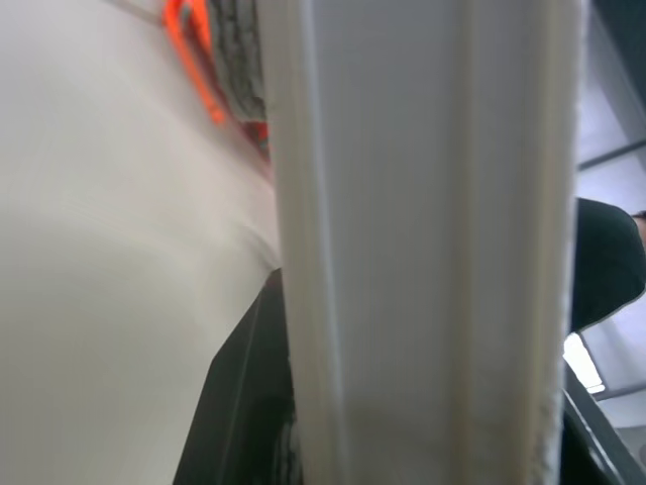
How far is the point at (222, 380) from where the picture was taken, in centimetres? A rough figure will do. 6
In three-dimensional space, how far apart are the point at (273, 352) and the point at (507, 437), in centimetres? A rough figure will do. 4
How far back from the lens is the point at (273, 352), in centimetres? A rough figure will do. 6
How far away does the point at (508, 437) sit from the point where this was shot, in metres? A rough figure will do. 0.06
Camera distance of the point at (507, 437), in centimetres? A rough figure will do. 6
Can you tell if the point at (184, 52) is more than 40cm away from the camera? nope
